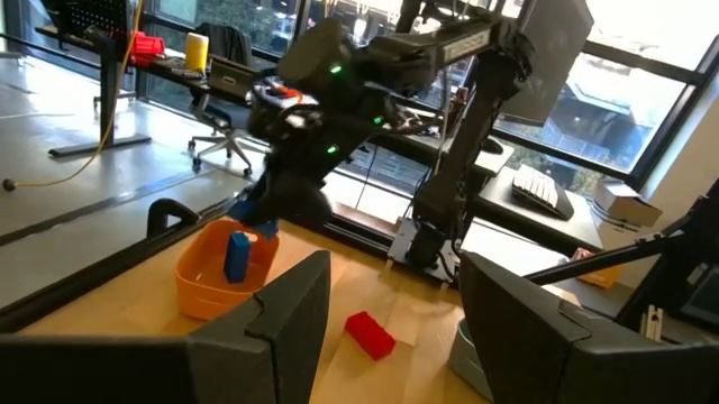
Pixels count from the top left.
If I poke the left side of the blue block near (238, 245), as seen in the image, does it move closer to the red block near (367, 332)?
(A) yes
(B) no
A
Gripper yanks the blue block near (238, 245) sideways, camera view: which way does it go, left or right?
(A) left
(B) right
B
